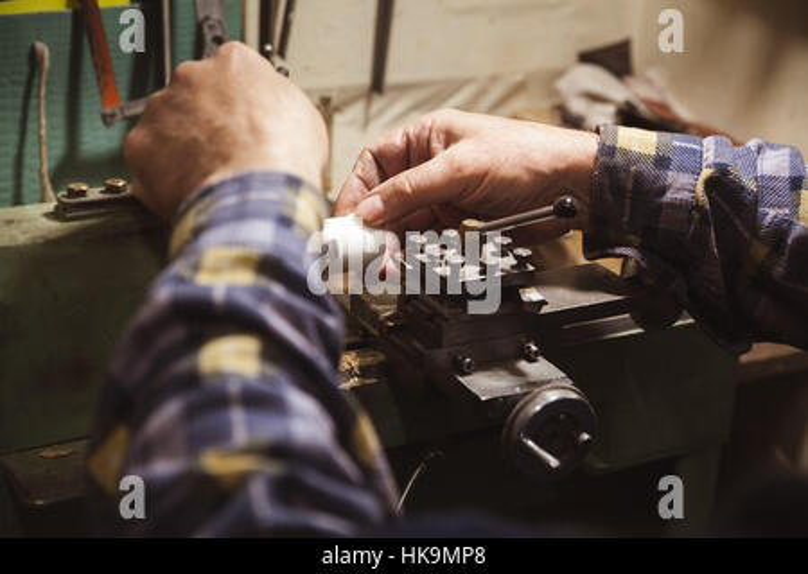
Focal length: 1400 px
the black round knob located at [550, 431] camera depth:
904 mm
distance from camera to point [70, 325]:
937 mm
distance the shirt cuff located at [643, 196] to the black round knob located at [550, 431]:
225 mm
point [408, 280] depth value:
954 mm
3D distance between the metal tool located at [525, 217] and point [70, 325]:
314 mm
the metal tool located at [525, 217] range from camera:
941 mm
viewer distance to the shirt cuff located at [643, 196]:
1038 mm
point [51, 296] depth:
927 mm
